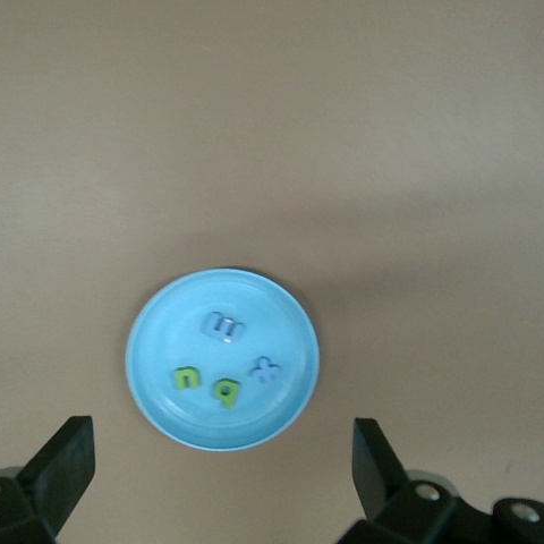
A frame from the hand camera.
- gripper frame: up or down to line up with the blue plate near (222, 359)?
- Move down.
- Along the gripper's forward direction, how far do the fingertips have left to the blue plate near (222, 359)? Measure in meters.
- About 0.313 m along the axis.
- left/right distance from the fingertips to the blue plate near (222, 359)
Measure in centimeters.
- 2.1 cm to the left, approximately.
